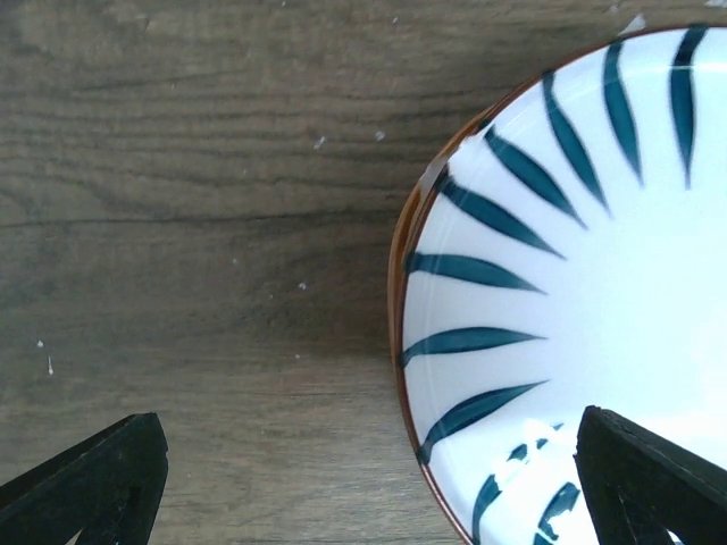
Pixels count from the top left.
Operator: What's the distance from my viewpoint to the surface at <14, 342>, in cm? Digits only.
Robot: 18.6
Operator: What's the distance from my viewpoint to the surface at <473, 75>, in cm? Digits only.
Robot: 19.5
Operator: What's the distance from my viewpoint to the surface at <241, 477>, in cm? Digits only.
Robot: 18.4
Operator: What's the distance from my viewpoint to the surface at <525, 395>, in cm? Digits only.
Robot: 15.1
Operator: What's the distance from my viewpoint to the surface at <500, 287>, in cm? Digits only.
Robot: 15.0
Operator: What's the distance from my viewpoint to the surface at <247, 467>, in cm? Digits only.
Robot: 18.5
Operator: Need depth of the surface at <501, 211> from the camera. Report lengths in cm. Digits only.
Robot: 14.9
